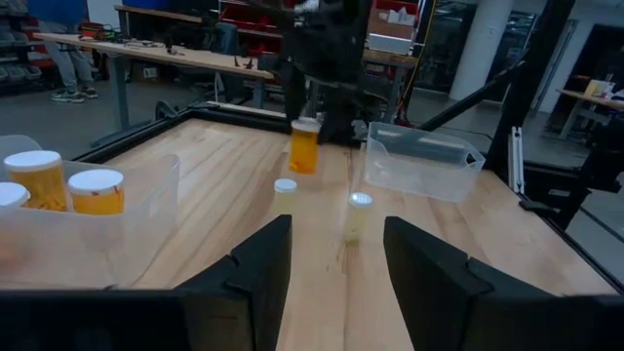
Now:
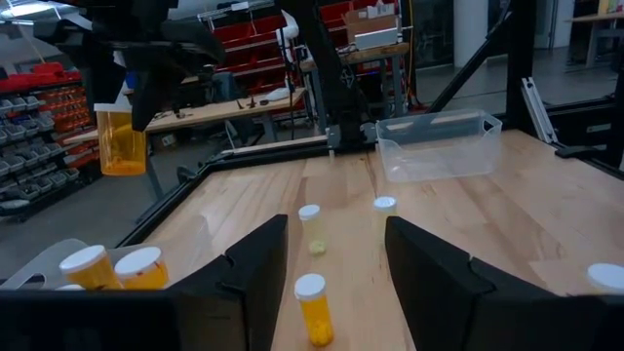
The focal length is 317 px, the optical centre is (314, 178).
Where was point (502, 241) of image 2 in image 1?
hidden
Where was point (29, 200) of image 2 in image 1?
out of view
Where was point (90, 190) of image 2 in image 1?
[48, 96]
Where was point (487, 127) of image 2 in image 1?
[469, 160]
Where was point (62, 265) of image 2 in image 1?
[8, 161]
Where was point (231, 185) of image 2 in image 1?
[209, 137]
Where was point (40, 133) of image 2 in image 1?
[8, 16]
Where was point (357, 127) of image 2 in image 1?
[349, 120]
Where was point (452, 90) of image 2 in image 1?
[448, 115]
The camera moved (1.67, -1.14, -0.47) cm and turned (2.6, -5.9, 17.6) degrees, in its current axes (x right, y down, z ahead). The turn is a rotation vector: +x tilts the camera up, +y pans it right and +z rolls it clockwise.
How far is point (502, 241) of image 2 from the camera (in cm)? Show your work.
Same point in image 1: hidden, so can't triangulate
Depth by eye ≈ 36.4 cm
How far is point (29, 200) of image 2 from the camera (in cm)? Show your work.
Same point in image 1: out of view, so can't triangulate
Depth by eye ≈ 345.8 cm
